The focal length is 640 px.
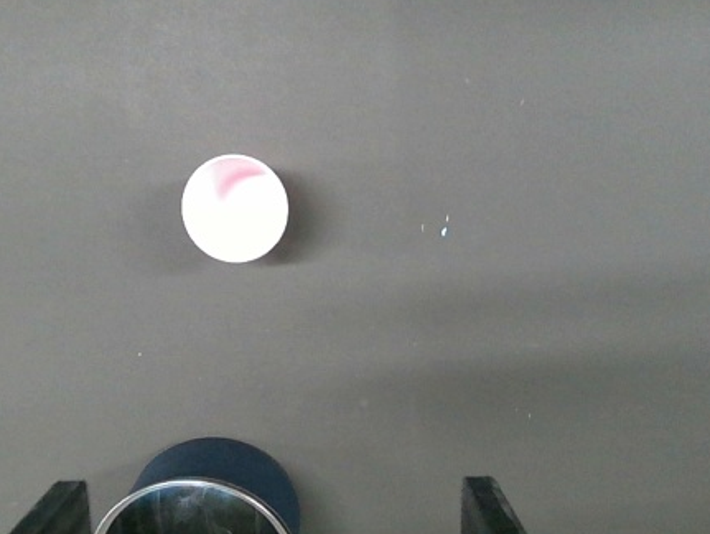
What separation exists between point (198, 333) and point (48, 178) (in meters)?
0.181

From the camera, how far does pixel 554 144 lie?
530mm

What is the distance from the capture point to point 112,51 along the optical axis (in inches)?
19.85

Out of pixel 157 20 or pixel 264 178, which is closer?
pixel 264 178

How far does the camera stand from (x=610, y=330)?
563 mm

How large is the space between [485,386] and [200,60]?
36.7 cm

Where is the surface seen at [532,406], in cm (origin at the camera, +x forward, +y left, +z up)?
(57.4, -15.7, -12.4)

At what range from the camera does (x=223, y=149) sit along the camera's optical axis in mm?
523

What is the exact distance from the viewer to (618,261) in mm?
551

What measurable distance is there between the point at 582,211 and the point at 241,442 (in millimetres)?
358

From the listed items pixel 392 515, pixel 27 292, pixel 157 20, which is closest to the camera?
pixel 157 20

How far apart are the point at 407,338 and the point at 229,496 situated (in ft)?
0.649

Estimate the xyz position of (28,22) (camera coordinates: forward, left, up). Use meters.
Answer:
(0.497, 0.261, 0.196)

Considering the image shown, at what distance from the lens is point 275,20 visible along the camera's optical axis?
50.4 centimetres

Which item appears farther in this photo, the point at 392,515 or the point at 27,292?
the point at 392,515

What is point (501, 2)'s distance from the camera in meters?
0.507

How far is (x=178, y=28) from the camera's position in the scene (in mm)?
503

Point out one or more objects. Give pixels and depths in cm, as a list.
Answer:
- saucepan (219, 473): 51.3 cm
